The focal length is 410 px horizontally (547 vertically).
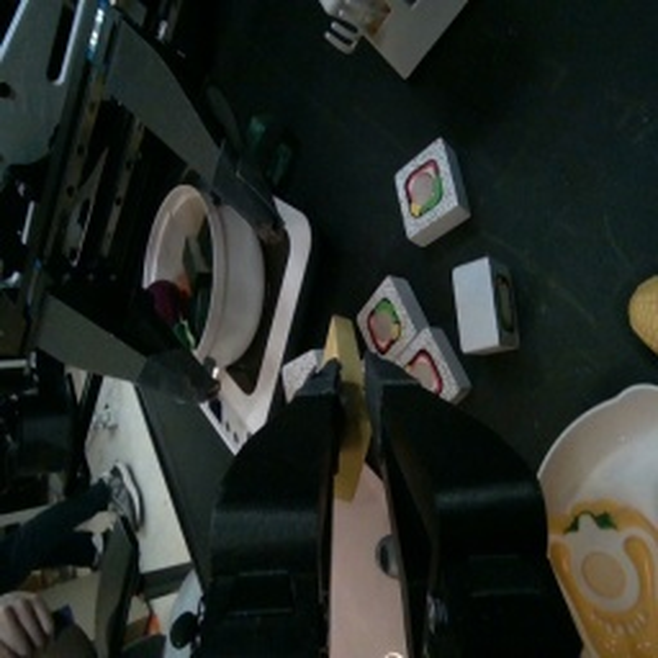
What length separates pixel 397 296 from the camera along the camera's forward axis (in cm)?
27.0

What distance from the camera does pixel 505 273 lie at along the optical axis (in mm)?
233

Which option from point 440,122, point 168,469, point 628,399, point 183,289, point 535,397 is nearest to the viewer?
point 628,399

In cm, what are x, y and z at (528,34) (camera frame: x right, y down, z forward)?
(12.0, -13.4, 24.4)

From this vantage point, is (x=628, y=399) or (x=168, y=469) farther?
(x=168, y=469)

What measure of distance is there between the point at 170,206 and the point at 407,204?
0.218 meters

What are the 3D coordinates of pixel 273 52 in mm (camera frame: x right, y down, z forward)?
(-58, -210, 409)

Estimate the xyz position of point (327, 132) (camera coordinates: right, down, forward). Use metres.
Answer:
(-0.003, -0.127, 0.352)

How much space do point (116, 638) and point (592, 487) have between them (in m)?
0.797

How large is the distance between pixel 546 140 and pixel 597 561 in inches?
6.73

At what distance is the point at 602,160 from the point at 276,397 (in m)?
0.259

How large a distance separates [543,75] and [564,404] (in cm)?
14.5

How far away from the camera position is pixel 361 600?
310mm

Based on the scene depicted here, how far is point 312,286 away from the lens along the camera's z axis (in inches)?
13.81

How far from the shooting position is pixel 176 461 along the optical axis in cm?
49.8

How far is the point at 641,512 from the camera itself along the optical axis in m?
0.183

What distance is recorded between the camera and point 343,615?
0.320 meters

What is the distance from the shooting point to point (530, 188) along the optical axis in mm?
239

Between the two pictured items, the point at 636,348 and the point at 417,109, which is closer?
the point at 636,348

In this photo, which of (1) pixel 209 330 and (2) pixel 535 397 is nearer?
(2) pixel 535 397

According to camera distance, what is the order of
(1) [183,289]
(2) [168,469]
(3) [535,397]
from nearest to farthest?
(3) [535,397] < (1) [183,289] < (2) [168,469]

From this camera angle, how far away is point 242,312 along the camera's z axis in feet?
1.082

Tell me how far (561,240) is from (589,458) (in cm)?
9.0
